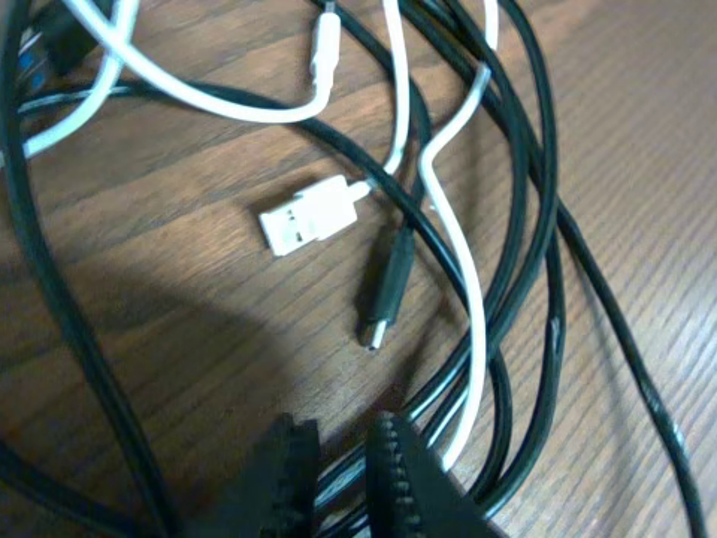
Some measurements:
Of the point at (36, 468) and the point at (577, 278), the more remote from the camera is the point at (577, 278).
Of the point at (230, 423) and the point at (427, 38), the more remote from the camera is the point at (427, 38).
Of the point at (448, 411) and the point at (656, 481), the more remote from the camera is the point at (656, 481).
By my estimate, the point at (423, 85) is 169 mm from the camera.
Between the point at (427, 38) and the point at (423, 85), the distance is 21 mm.
